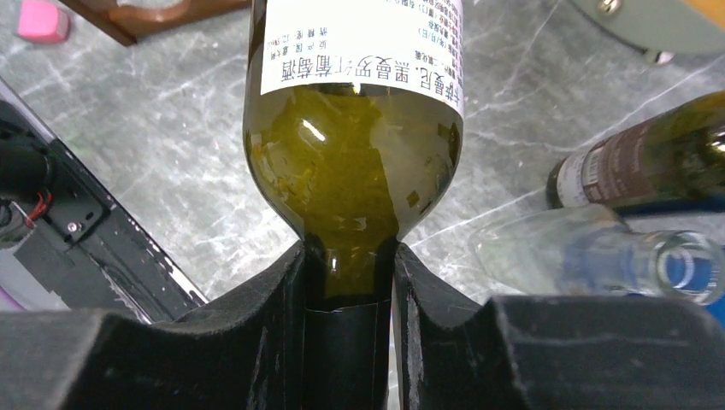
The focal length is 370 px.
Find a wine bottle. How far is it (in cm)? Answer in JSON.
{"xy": [353, 102], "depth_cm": 10.0}
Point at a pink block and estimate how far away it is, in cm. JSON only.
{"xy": [44, 21], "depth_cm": 43.6}
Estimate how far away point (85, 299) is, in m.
0.42
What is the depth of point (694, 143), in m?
0.21
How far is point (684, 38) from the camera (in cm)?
33.7
